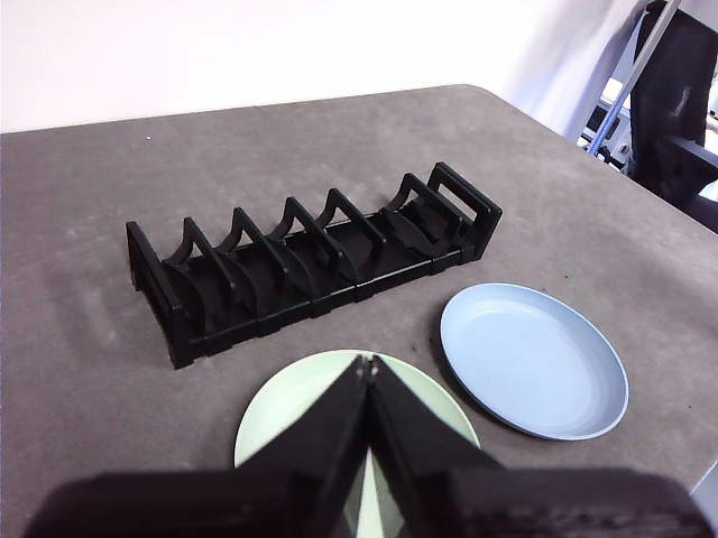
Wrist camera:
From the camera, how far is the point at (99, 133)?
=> approximately 68 centimeters
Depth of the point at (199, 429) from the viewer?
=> approximately 41 centimeters
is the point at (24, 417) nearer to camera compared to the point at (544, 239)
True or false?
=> true
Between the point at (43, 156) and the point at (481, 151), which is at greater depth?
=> the point at (481, 151)
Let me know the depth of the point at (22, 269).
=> approximately 49 centimeters
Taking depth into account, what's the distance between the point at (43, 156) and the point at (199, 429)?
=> approximately 43 centimeters
